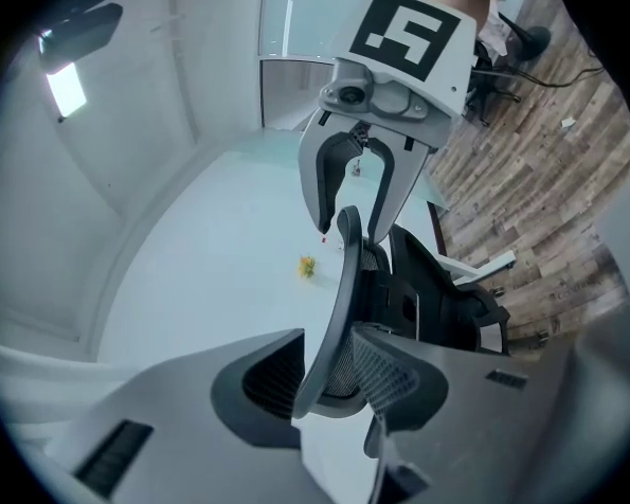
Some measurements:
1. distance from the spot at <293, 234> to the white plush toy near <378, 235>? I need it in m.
No white plush toy in this image.
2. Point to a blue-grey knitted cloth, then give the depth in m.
No blue-grey knitted cloth in this image.
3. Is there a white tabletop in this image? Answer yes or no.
Yes.
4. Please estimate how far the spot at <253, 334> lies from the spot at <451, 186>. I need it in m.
2.21
